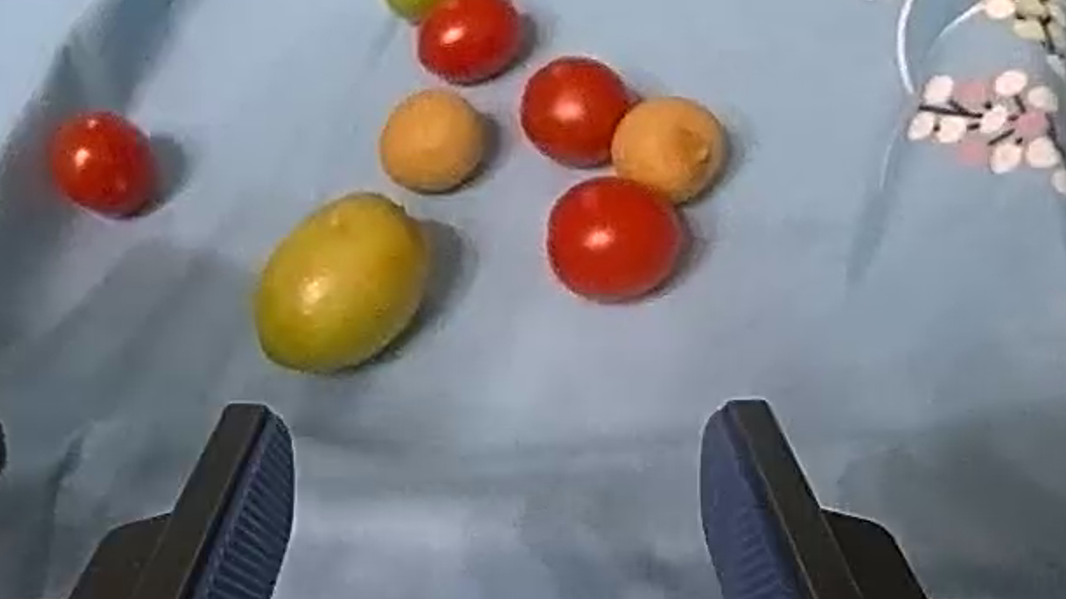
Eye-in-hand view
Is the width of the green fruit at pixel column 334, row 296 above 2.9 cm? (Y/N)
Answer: Y.
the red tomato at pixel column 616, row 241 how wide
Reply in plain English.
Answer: 3.0 cm, roughly.
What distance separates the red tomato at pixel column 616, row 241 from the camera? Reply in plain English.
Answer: Depth: 23.4 cm.
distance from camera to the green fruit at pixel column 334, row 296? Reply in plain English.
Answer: The depth is 23.3 cm.
